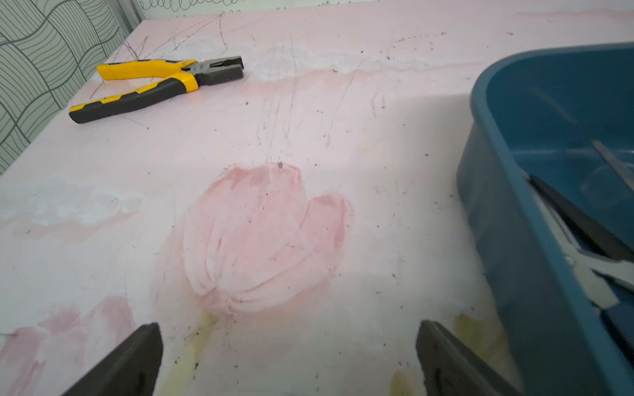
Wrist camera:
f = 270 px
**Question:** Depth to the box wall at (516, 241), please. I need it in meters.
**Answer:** 0.116 meters

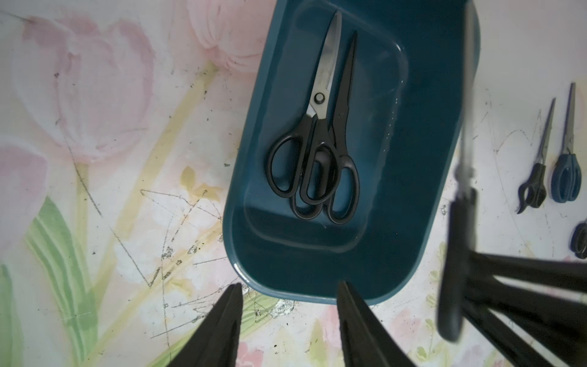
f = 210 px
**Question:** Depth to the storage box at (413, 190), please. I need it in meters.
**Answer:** 0.196 meters

